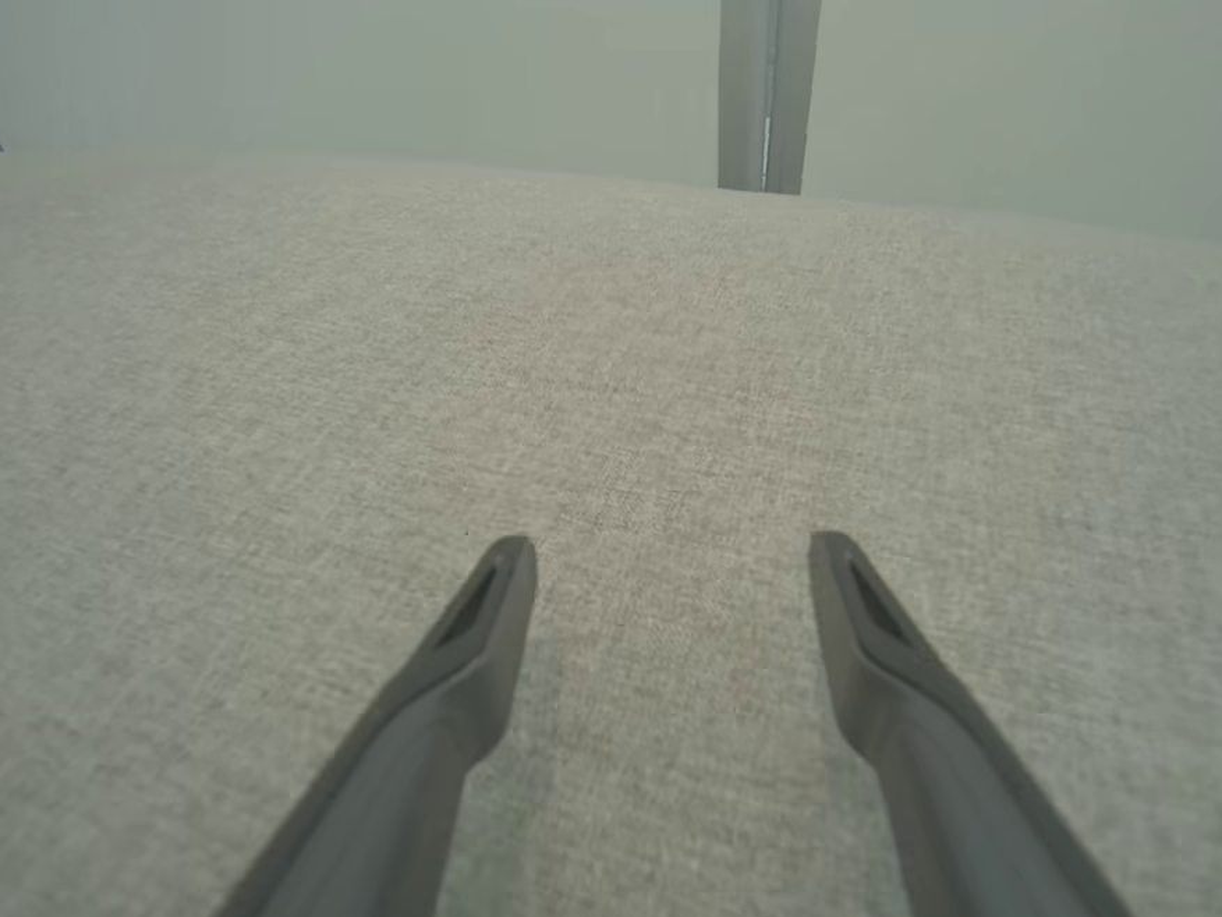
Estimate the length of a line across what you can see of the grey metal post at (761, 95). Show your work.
Physical size ≈ 6.5 cm
Edges: (717, 94), (809, 97)
Apparent size = √((809 − 717)² + (97 − 94)²) = 92 px
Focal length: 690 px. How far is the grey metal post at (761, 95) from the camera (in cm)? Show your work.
Distance from the camera = focal length × physical size ÷ apparent size = 690 × 6.5 ÷ 92 = 48.8 cm
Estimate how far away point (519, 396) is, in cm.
16.5
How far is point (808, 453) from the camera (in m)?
0.14
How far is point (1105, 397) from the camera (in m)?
0.15
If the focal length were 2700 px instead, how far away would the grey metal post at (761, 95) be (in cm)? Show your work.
Distance from the camera = focal length × physical size ÷ apparent size = 2700 × 6.5 ÷ 92 = 190.8 cm
